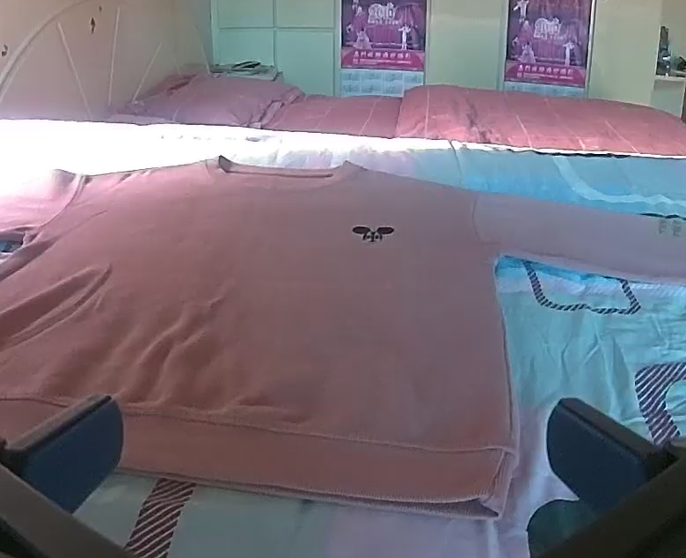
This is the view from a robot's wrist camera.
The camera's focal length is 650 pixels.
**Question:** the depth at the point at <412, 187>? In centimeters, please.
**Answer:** About 86.2 centimeters.

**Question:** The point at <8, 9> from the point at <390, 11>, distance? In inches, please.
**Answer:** Just about 75.7 inches.

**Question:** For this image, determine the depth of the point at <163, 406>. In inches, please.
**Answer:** Estimated at 18.6 inches.

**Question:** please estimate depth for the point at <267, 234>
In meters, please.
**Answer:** Depth: 0.739 meters.

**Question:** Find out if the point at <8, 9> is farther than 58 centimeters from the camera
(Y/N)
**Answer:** Y

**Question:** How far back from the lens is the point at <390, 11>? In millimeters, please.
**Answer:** Looks like 2877 millimeters.

